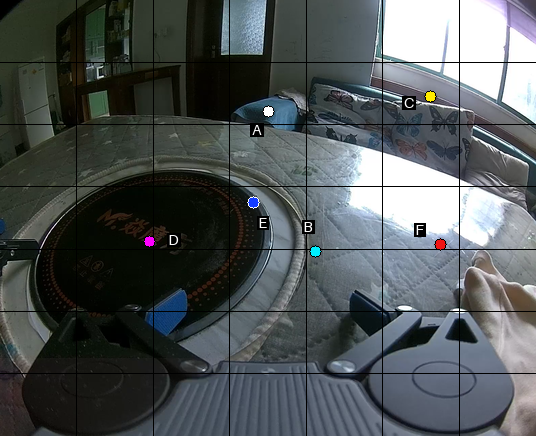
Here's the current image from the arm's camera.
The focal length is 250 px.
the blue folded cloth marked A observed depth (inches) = 47
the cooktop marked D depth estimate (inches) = 8
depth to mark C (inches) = 62
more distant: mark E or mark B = mark E
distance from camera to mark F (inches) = 8
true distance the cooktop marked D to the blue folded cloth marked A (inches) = 45
